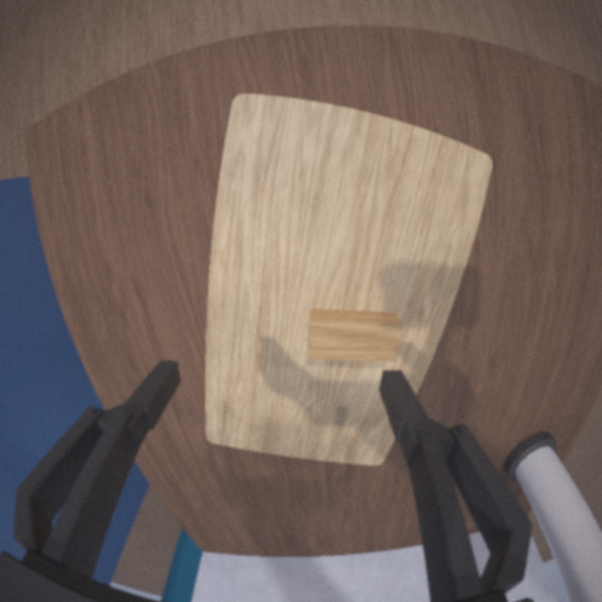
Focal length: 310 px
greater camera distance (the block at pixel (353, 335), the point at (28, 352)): The point at (28, 352)
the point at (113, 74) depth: 0.720 m
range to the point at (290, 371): 0.284 m
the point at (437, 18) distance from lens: 0.635 m
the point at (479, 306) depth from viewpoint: 0.255 m
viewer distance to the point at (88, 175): 0.221 m
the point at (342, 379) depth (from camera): 0.286 m
